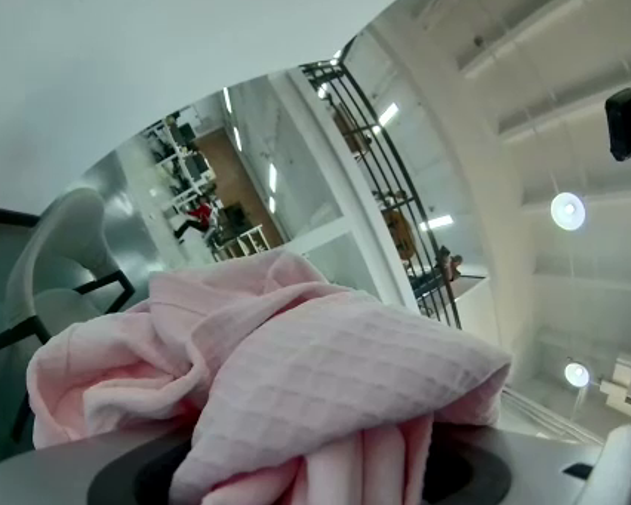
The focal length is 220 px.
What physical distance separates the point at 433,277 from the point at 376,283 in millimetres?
1217

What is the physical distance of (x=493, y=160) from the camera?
12.684ft

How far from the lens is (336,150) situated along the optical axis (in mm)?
3123

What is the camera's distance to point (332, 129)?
3.136 metres

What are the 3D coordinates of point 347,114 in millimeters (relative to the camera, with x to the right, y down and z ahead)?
(534, -2337, 3630)

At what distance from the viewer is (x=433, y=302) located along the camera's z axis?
357.5cm

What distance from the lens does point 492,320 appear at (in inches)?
160.77

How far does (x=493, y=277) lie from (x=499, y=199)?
1580 mm

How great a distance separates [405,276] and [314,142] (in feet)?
7.577

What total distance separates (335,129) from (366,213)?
1295 mm

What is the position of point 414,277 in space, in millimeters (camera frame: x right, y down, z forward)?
(1693, 391, 3685)

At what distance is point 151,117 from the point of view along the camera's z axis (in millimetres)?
974

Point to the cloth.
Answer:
(323, 378)

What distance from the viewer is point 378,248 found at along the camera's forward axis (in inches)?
126.11

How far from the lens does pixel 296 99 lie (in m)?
3.187
